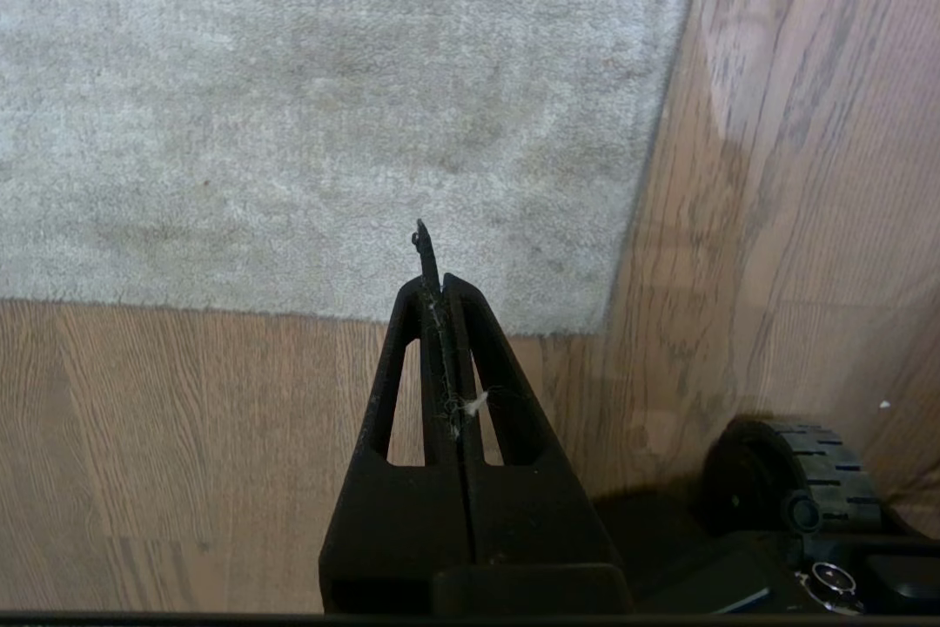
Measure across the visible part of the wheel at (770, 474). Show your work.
Physical span ≈ 13.4 cm
Edges: (703, 475), (866, 474)
Apparent span = √((866 - 703)² + (475 - 474)²) = 163 px
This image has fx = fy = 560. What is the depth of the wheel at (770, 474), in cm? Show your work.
Depth = focal length × physical span / apparent span = 560 × 13.4 / 163 = 46.0 cm
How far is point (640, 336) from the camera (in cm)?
50.0
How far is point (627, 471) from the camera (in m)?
0.56
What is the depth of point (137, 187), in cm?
44.5
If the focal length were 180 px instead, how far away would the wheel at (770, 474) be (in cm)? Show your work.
Depth = focal length × physical span / apparent span = 180 × 13.4 / 163 = 14.8 cm
